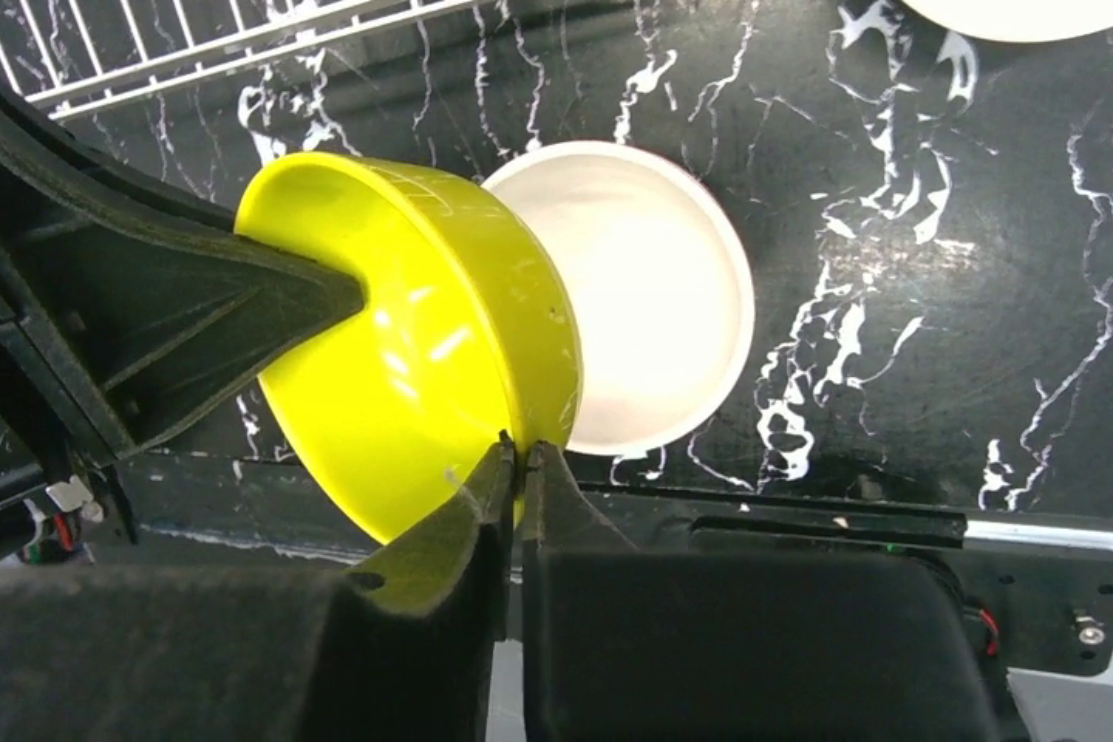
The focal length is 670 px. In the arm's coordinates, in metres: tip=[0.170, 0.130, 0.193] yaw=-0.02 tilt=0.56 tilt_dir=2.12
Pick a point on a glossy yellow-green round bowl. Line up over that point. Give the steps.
Glossy yellow-green round bowl: at (447, 367)
Going straight down, the gripper lands at: (648, 281)
Error right in the picture: about -0.044 m
Error up in the picture: about -0.005 m
Picture right, in the arm's axes = (cos(yaw), sin(yaw)) = (cos(-0.02), sin(-0.02)) = (1.000, -0.020)
Picture up, in the arm's axes = (-sin(yaw), cos(yaw)) = (0.020, 1.000)
Move = error right * picture right + error up * picture up = -0.044 * (1.000, -0.020) + (-0.005) * (0.020, 1.000) = (-0.044, -0.004) m
Goal = tip + move = (0.170, 0.130) + (-0.044, -0.004) = (0.126, 0.126) m
Length of the move = sqrt((-0.044)^2 + (-0.004)^2) = 0.044 m
Lined up before moving (within 0.02 m)? 0.044 >= 0.02, so no
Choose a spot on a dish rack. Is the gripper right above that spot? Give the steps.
Dish rack: at (156, 73)
Going straight down, the gripper lands at: (648, 281)
Error right in the picture: about -0.261 m
Error up in the picture: about 0.083 m
Picture right, in the arm's axes = (cos(yaw), sin(yaw)) = (cos(-0.02), sin(-0.02)) = (1.000, -0.020)
Picture up, in the arm's axes = (-sin(yaw), cos(yaw)) = (0.020, 1.000)
Move = error right * picture right + error up * picture up = -0.261 * (1.000, -0.020) + 0.083 * (0.020, 1.000) = (-0.259, 0.088) m
Goal = tip + move = (0.170, 0.130) + (-0.259, 0.088) = (-0.089, 0.218) m
Length of the move = sqrt((-0.259)^2 + 0.088^2) = 0.274 m
Lined up (within 0.02 m)? 0.274 >= 0.02, so no
